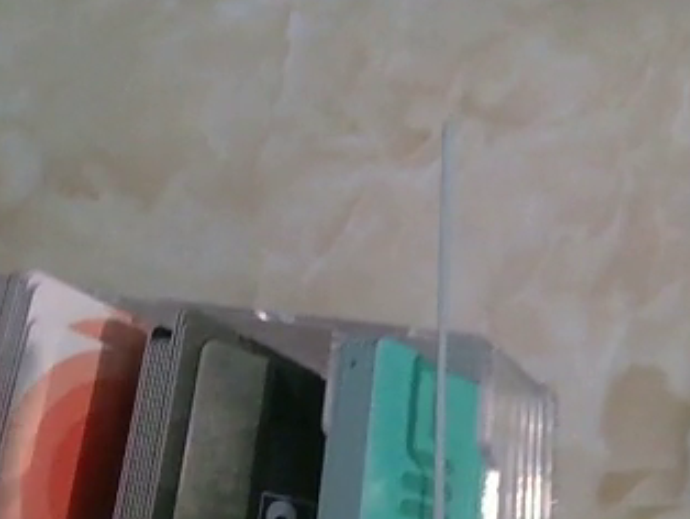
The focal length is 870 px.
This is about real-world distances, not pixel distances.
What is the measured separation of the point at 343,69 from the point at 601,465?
0.471 feet

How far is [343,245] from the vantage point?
0.826 feet

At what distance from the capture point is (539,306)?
9.28 inches

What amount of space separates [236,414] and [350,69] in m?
0.135

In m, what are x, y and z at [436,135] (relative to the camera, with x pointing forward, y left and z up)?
(0.262, -0.028, 0.037)

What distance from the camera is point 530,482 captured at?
0.205m

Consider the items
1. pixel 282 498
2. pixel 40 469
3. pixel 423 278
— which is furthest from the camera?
pixel 423 278

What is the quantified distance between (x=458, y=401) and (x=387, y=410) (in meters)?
0.018

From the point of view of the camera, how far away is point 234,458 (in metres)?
0.176

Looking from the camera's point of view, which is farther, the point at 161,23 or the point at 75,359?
the point at 161,23

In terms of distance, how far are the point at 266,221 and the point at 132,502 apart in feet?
0.369

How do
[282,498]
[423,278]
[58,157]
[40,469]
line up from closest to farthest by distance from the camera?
1. [40,469]
2. [282,498]
3. [423,278]
4. [58,157]

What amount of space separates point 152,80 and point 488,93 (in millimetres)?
106

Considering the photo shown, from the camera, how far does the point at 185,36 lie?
11.42 inches

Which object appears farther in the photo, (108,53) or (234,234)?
(108,53)

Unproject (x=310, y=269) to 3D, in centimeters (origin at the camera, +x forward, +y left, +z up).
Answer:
(25.0, 0.9, -0.3)

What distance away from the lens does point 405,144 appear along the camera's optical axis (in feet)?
0.861

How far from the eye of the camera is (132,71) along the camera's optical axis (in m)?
0.287

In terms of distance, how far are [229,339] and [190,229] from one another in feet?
0.278

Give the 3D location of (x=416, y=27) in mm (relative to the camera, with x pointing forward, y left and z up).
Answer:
(279, -23, 73)

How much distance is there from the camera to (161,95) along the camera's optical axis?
0.925ft

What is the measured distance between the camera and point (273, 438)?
183mm

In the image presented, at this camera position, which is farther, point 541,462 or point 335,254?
point 335,254
